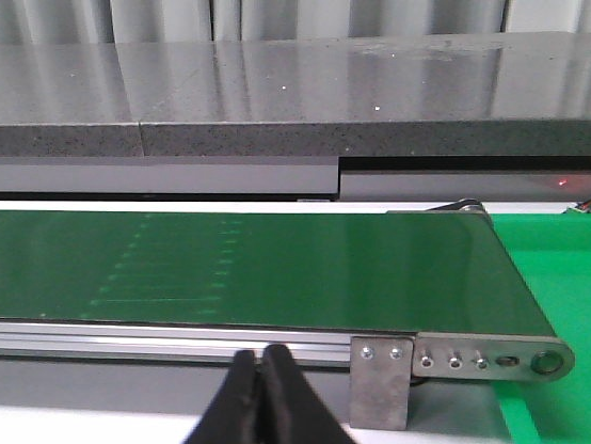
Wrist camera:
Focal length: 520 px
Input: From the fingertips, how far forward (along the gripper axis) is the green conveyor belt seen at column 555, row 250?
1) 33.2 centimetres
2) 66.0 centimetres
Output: 1
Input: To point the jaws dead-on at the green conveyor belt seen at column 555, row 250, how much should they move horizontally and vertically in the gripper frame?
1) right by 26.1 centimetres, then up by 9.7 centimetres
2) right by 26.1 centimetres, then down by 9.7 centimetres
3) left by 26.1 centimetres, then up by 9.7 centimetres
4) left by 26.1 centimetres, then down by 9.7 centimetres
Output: 2
